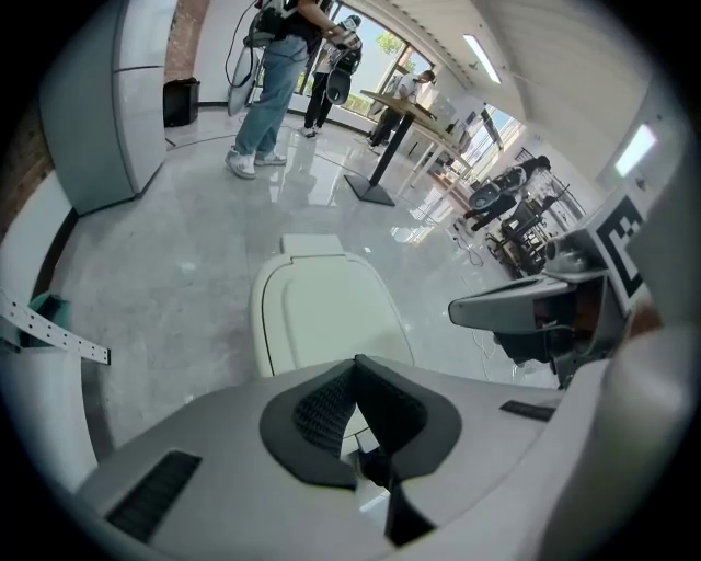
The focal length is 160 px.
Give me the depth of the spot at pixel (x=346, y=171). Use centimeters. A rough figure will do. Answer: It's about 143 centimeters away.
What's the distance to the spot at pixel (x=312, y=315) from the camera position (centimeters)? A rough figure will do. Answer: The depth is 20 centimeters.
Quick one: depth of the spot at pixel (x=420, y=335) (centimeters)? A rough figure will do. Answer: The camera is 76 centimeters from the spot at pixel (x=420, y=335).
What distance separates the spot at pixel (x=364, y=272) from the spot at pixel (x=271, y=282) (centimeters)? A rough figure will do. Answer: They're about 14 centimeters apart.
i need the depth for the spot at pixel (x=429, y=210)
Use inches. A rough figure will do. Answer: The camera is 70 inches from the spot at pixel (x=429, y=210).
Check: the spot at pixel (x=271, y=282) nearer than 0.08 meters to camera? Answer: No.
